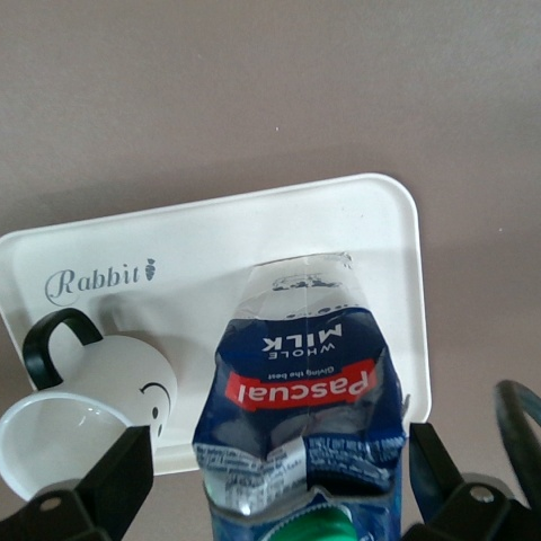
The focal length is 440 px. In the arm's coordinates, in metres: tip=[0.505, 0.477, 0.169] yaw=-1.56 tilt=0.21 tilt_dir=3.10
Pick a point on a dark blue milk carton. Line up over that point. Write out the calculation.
Dark blue milk carton: pixel (300, 433)
Spot straight below the gripper: (280, 431)
Gap right in the image: about 0.008 m
Gap up in the image: about 0.023 m
Image right, in the arm's axes = (cos(yaw), sin(yaw)) = (cos(-1.56), sin(-1.56)) = (0.011, -1.000)
Image up, in the arm's axes = (-sin(yaw), cos(yaw)) = (1.000, 0.011)
Move = gap right * image right + gap up * image up = 0.008 * (0.011, -1.000) + 0.023 * (1.000, 0.011) = (0.023, -0.008) m
Goal = tip + move = (0.505, 0.477) + (0.023, -0.008) = (0.528, 0.469) m
Distance to move = sqrt(0.023^2 + (-0.008)^2) = 0.024 m
Already lined up (within 0.02 m)? 0.024 >= 0.02, so no
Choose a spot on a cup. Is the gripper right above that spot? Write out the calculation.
Cup: pixel (52, 436)
Spot straight below the gripper: (280, 431)
Gap right in the image: about -0.174 m
Gap up in the image: about -0.100 m
Image right, in the arm's axes = (cos(yaw), sin(yaw)) = (cos(-1.56), sin(-1.56)) = (0.011, -1.000)
Image up, in the arm's axes = (-sin(yaw), cos(yaw)) = (1.000, 0.011)
Move = gap right * image right + gap up * image up = -0.174 * (0.011, -1.000) + (-0.100) * (1.000, 0.011) = (-0.102, 0.173) m
Goal = tip + move = (0.505, 0.477) + (-0.102, 0.173) = (0.403, 0.650) m
Distance to move = sqrt((-0.102)^2 + 0.173^2) = 0.201 m
Lined up (within 0.02 m)? 0.201 >= 0.02, so no
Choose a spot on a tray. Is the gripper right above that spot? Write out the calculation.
Tray: pixel (157, 275)
Spot straight below the gripper: (280, 431)
Gap right in the image: about -0.100 m
Gap up in the image: about 0.007 m
Image right, in the arm's axes = (cos(yaw), sin(yaw)) = (cos(-1.56), sin(-1.56)) = (0.011, -1.000)
Image up, in the arm's axes = (-sin(yaw), cos(yaw)) = (1.000, 0.011)
Move = gap right * image right + gap up * image up = -0.100 * (0.011, -1.000) + 0.007 * (1.000, 0.011) = (0.006, 0.100) m
Goal = tip + move = (0.505, 0.477) + (0.006, 0.100) = (0.511, 0.577) m
Distance to move = sqrt(0.006^2 + 0.100^2) = 0.100 m
Lined up (within 0.02 m)? 0.100 >= 0.02, so no
